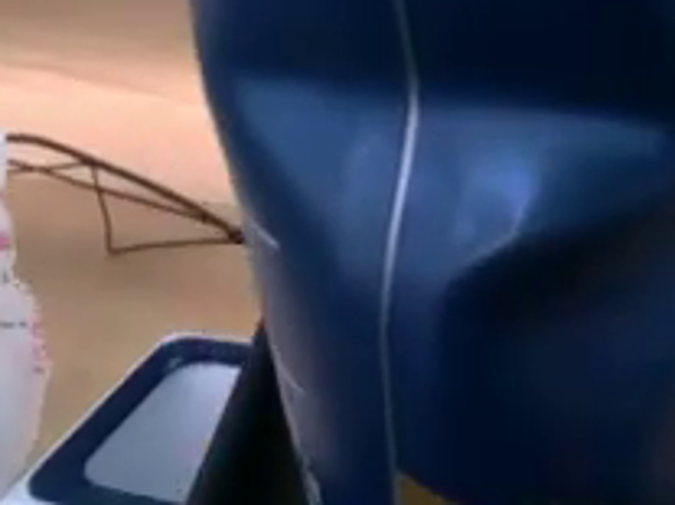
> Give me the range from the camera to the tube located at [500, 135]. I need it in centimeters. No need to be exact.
The tube located at [500, 135] sits 5 cm from the camera.
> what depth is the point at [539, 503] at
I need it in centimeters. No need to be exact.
The distance between the lens and the point at [539, 503] is 6 cm.
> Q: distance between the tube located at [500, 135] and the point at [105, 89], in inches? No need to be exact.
Measured point to point, the tube located at [500, 135] and the point at [105, 89] are 28 in apart.
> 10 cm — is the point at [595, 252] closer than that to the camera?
yes
